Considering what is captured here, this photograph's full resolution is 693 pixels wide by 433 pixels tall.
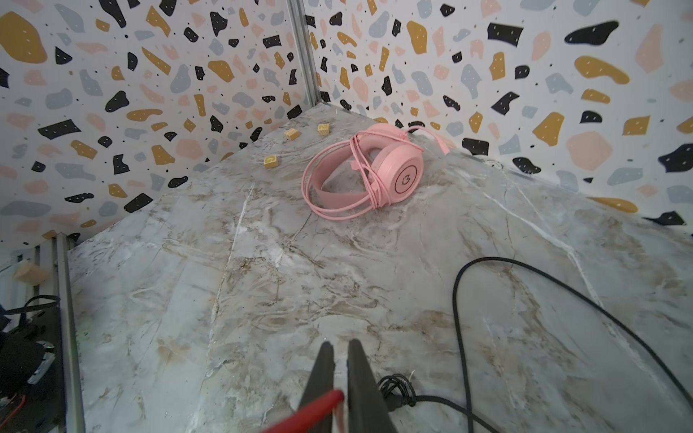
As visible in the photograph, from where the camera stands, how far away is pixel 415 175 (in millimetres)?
430

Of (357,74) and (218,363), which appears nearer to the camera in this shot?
(218,363)

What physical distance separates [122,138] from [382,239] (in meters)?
0.61

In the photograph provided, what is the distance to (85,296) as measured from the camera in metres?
0.42

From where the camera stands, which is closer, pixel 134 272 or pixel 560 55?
pixel 560 55

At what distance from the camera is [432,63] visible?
0.50 metres

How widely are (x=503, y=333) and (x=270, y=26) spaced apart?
801mm

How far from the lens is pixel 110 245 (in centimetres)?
49.2

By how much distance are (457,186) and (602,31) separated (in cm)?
25.8

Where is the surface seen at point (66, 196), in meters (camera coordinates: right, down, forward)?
(-0.588, -0.036, 0.522)

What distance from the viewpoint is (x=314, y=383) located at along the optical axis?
0.07 meters

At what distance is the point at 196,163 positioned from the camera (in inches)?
26.51

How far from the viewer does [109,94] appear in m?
0.50

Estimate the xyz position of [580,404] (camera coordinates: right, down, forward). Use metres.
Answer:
(0.241, 0.179, 0.244)

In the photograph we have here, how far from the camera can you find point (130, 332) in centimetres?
36.3

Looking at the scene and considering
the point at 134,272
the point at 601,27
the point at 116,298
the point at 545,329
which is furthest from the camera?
the point at 134,272

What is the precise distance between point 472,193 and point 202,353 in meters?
0.49

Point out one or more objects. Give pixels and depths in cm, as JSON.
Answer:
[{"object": "all-pink over-ear headset", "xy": [397, 169], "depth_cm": 38.7}]
